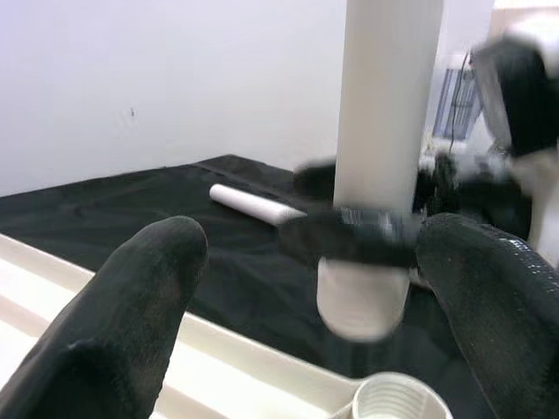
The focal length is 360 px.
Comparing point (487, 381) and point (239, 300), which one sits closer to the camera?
point (487, 381)

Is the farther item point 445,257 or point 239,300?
point 239,300

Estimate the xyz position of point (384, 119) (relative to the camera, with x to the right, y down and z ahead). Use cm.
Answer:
(3.7, -3.2, 12.6)

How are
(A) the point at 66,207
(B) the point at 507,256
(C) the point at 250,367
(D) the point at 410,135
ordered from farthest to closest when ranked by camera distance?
(A) the point at 66,207 → (C) the point at 250,367 → (D) the point at 410,135 → (B) the point at 507,256

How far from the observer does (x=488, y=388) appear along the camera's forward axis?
2.75 inches

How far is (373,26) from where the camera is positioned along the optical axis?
11.0 centimetres

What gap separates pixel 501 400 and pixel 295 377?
16.9 cm

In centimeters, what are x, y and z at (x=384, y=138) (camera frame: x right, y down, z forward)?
(3.9, -2.7, 13.3)

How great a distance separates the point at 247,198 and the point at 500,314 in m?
0.397

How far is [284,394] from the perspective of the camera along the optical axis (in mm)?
216

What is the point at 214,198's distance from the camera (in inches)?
19.47

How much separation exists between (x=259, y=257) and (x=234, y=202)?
11.4cm

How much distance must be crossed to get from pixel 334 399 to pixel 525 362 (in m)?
0.166

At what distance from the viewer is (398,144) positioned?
136 millimetres

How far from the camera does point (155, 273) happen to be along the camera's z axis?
2.80 inches

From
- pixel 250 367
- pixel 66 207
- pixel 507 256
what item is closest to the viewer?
pixel 507 256

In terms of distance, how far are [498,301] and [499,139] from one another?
3.68 inches

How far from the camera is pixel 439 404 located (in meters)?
0.193

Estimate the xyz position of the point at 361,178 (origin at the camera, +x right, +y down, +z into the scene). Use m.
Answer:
(0.033, -0.012, 0.143)

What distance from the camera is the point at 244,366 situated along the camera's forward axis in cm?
22.8

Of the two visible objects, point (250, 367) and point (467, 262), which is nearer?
point (467, 262)

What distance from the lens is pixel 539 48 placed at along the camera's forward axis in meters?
0.122
